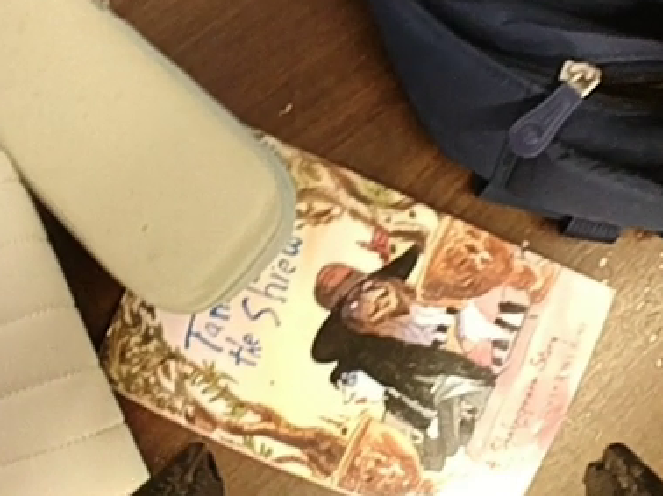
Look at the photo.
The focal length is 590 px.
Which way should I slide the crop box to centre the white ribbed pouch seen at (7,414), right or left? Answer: left
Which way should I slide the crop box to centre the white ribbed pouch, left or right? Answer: left
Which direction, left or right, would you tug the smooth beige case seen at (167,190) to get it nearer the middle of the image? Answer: right
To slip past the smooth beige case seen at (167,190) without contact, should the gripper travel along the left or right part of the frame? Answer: right
